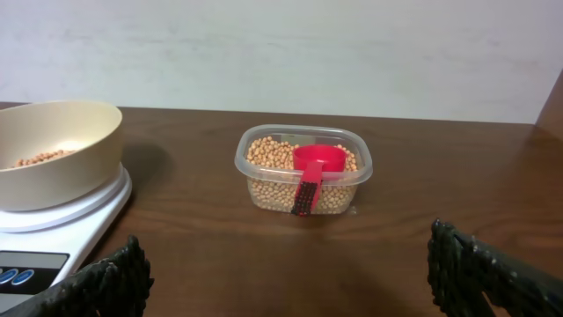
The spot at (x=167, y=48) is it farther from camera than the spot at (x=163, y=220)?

Yes.

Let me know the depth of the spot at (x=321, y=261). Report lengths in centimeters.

29.3 centimetres.

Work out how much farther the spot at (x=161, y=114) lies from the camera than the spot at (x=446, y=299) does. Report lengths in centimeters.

51.2 centimetres.

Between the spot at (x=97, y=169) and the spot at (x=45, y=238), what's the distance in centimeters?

7.9 centimetres.

